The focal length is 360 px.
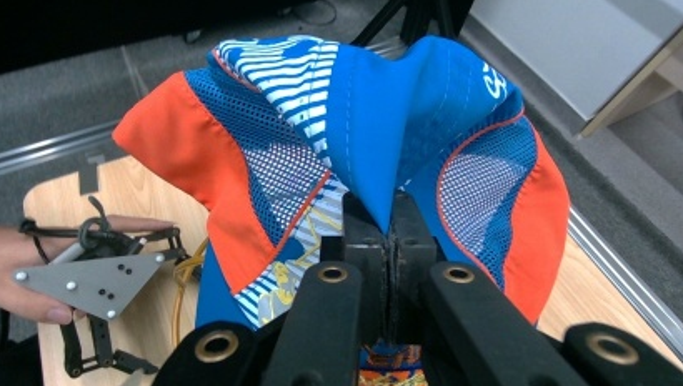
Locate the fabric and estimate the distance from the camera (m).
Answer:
[370, 150], 0.093 m

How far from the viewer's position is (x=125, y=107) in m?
1.32

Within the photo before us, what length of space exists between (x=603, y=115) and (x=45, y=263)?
1596mm

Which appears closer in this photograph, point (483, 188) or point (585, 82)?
point (483, 188)

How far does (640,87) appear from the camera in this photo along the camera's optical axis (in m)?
1.21

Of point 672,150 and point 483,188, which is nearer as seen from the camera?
point 483,188

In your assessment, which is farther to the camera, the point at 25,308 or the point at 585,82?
the point at 585,82

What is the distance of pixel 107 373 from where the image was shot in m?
0.35

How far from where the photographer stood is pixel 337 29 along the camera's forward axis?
5.412 feet

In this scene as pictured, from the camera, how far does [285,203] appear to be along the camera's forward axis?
133mm

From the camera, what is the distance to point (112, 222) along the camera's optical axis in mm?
344

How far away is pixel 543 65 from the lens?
1.41 m

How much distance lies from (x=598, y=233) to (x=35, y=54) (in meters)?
2.04

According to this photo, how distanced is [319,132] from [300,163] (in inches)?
1.41

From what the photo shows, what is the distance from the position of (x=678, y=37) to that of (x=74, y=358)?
4.955ft

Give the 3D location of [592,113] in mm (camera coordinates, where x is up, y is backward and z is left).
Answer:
(294, -1325, -930)

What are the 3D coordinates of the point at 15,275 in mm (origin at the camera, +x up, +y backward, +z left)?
(-55, -240, 215)

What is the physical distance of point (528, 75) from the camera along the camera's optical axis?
4.884ft
